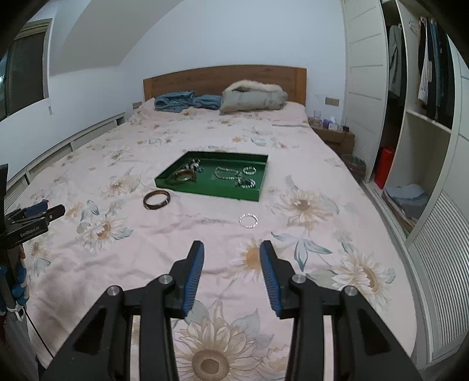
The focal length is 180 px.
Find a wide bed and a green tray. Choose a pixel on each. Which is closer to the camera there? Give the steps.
Wide bed: pixel (205, 234), depth: about 34.5 cm
Green tray: pixel (205, 192), depth: about 45.2 cm
Comparison: 34.5 < 45.2
Answer: wide bed
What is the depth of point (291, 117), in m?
1.228
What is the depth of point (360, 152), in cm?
130.1
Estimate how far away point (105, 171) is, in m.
0.622
